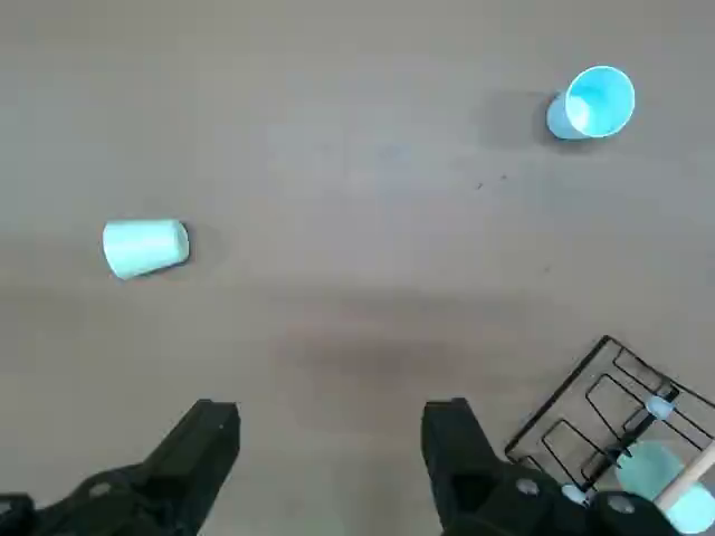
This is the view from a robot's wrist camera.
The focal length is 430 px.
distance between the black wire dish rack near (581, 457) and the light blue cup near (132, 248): 68.0 centimetres
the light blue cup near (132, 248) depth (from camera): 53.3 centimetres
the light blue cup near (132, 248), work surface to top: 7.2 centimetres
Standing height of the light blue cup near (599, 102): 7.9 centimetres
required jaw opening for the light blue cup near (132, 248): 6.8 centimetres
